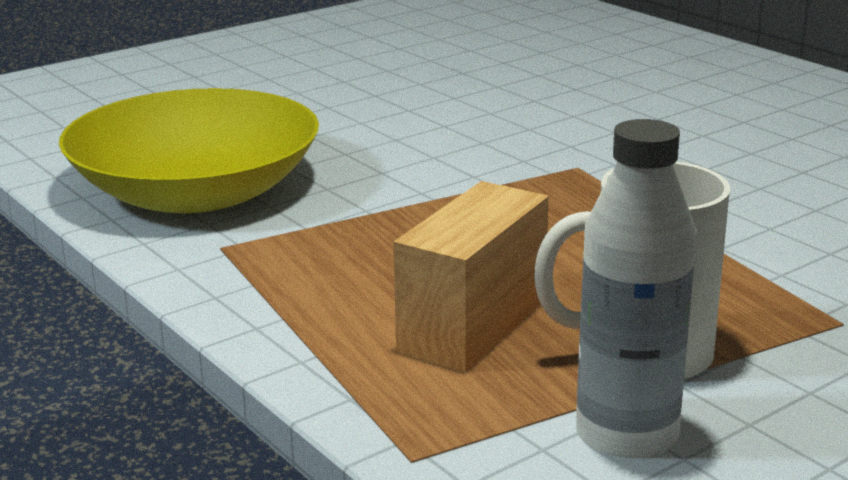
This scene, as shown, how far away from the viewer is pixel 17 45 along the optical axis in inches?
159.91

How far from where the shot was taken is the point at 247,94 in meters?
1.013

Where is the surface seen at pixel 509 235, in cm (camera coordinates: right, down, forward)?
(4.8, -0.3, 72.8)

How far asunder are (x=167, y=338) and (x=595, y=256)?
0.295m

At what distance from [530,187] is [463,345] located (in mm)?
264

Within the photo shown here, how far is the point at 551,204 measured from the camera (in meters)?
0.922

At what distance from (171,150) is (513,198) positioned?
348 millimetres

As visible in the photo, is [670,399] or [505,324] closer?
[670,399]

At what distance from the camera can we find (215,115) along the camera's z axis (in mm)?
1016

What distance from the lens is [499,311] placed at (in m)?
0.739

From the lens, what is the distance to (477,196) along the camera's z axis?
2.504 feet

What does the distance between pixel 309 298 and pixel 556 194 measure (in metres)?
0.228

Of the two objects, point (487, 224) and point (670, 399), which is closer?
point (670, 399)

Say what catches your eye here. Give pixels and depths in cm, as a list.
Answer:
- bowl (190, 147): 100.5 cm
- block (468, 274): 69.4 cm

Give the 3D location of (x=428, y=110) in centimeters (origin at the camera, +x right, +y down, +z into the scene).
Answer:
(0.4, -11.0, 110.6)

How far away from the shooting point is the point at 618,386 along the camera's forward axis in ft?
2.064

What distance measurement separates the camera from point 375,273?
2.716 feet

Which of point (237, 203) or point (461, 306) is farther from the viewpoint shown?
point (237, 203)
